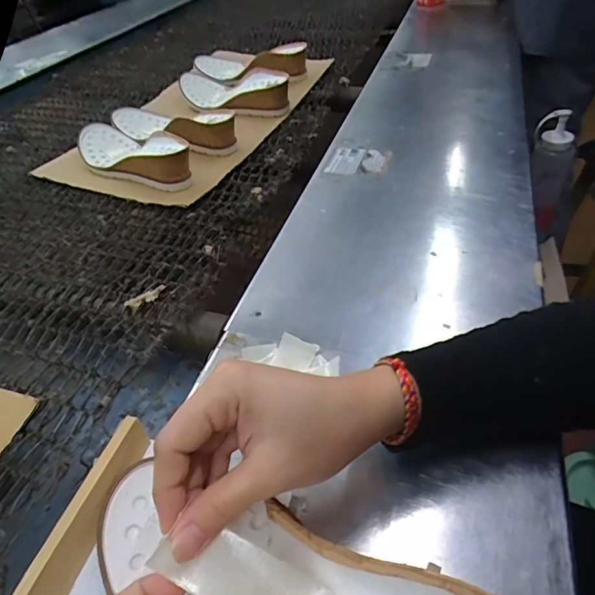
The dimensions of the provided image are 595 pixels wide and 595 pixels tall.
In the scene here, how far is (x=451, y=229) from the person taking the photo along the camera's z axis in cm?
47.0

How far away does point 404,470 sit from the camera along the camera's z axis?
29.1 centimetres

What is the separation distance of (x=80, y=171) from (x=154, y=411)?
1.377 feet

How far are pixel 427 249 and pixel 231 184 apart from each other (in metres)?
0.321

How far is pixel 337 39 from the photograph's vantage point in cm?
106.9

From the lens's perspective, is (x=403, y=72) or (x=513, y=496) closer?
(x=513, y=496)

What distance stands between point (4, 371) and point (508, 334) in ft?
1.382

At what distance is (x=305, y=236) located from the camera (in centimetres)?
48.9

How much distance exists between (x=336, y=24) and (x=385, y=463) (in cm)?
127.8

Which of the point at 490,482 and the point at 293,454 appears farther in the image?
the point at 490,482

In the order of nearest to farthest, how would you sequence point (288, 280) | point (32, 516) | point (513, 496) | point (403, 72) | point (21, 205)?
1. point (513, 496)
2. point (32, 516)
3. point (288, 280)
4. point (21, 205)
5. point (403, 72)

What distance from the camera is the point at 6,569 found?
0.287m

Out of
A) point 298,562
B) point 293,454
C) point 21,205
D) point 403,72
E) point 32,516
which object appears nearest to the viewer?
point 293,454

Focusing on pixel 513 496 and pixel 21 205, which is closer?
pixel 513 496

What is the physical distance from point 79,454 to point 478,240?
1.340ft

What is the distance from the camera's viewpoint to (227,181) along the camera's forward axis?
666mm

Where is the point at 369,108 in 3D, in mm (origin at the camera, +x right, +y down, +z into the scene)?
(118, -309, 739)

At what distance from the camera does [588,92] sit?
3.039 ft

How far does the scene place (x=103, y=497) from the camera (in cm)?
24.2

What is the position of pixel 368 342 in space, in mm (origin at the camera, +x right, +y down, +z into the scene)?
(59, 37, 375)

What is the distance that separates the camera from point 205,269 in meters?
0.492

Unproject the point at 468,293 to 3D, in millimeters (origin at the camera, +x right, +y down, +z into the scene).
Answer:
(155, -4, 409)

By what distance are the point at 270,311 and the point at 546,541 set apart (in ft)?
0.847
